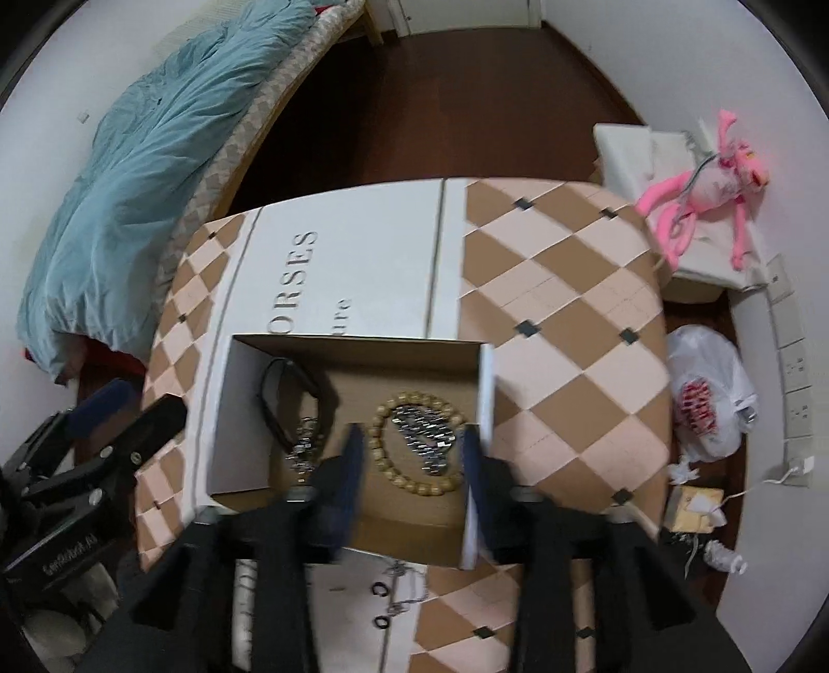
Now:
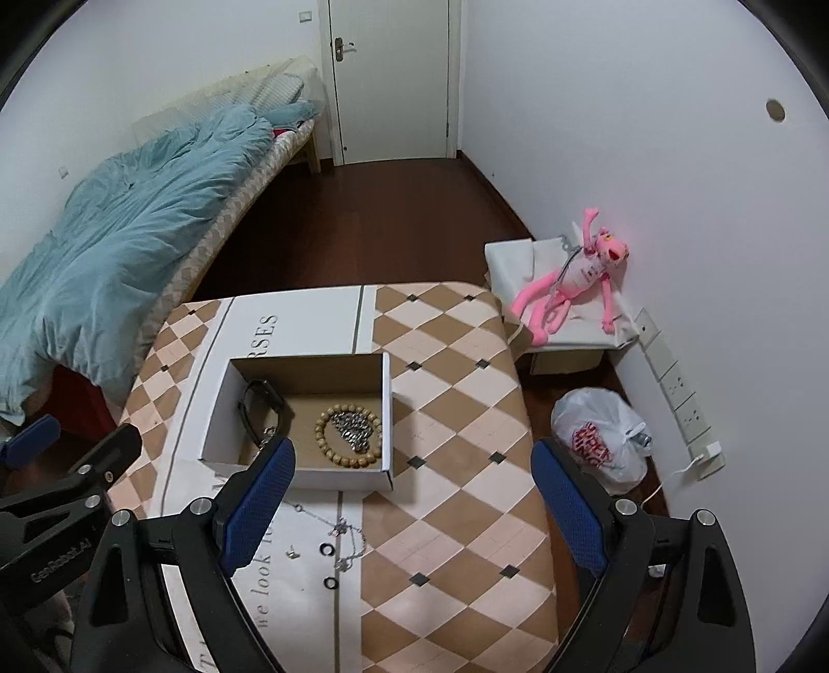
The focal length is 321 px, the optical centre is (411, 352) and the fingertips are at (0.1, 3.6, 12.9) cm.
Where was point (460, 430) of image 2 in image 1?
[583, 451]
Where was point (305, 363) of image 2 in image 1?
[360, 343]
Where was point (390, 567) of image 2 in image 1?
[454, 617]
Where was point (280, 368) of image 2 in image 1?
[317, 345]
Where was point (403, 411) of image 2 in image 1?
[506, 410]
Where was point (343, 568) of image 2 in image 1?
[397, 610]
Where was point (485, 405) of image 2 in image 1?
[623, 411]
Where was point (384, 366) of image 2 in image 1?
[483, 363]
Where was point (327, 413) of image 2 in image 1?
[387, 406]
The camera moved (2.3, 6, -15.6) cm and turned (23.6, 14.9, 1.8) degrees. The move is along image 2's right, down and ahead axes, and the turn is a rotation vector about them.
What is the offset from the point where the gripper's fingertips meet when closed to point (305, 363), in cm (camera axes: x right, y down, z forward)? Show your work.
In image 1: (360, 343)
Lens distortion: small
Without the rotation = (360, 343) rotated by (-23.6, -14.9, -1.8) degrees = (261, 491)
Parallax in y = 491 − 363 = 128 px
Pixels from centre = 491 − 352 = 139 px
Depth = (focal length × move down − pixels from centre × move ahead) / parallax = (321 × 6 − 139 × (-15.6)) / 128 = (1926 − (-2168.4)) / 128 = 4094.4 / 128 = 32.0 cm
Right of the camera ≈ -11.0 cm
Down from the camera ≈ 1.2 cm
Offset = (right, down, depth) − fingertips = (-11.0, 1.2, 32.0) − (0.1, 3.6, 12.9) = (-11.1, -2.4, 19.1) cm
Between the fingers? no
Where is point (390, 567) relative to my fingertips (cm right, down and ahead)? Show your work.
In image 1: (454, 617)
Lens distortion: too large to triangulate
Estimated depth ≈ 24.3 cm
Right of the camera ≈ -1.9 cm
Down from the camera ≈ 19.6 cm
Offset = (right, down, depth) − fingertips = (-1.9, 19.6, 24.3) − (0.1, 3.6, 12.9) = (-2.0, 16.0, 11.4) cm
Between the fingers? no
